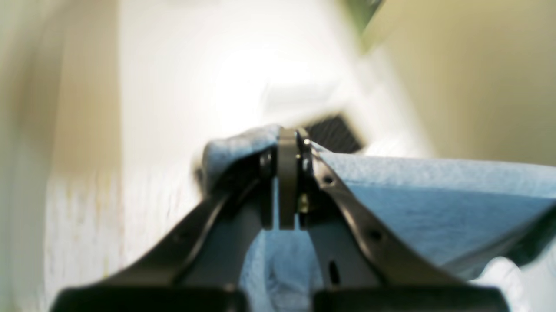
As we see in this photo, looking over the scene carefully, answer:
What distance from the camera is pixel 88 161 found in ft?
1.559

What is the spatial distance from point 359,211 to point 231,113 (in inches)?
22.40

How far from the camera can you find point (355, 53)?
0.859 m

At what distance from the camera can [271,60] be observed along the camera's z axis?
0.750 m

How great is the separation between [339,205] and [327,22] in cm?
103.6

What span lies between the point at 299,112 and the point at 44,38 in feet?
2.358

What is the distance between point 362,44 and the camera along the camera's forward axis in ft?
2.947

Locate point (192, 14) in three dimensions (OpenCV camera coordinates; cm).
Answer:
(-30.7, -49.3, 79.7)

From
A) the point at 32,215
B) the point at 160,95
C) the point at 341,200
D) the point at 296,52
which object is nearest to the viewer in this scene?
the point at 341,200

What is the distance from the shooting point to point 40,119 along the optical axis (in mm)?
503

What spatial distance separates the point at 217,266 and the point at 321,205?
0.131 feet

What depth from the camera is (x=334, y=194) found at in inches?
3.19

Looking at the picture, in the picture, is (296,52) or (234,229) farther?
(296,52)

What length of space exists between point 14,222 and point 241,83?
21.44 inches

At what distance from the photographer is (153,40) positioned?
0.697 metres

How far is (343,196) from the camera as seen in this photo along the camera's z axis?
0.081 metres

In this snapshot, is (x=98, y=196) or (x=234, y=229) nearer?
(x=234, y=229)

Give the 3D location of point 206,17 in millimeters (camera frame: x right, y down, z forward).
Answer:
(-261, -482, 802)

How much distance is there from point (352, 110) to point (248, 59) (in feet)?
1.167

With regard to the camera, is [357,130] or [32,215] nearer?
[32,215]

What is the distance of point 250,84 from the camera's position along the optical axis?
26.62 inches

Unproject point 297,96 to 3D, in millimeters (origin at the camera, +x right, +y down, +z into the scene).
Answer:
(44, -179, 682)

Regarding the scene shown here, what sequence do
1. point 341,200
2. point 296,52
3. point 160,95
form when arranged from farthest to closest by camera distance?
1. point 296,52
2. point 160,95
3. point 341,200
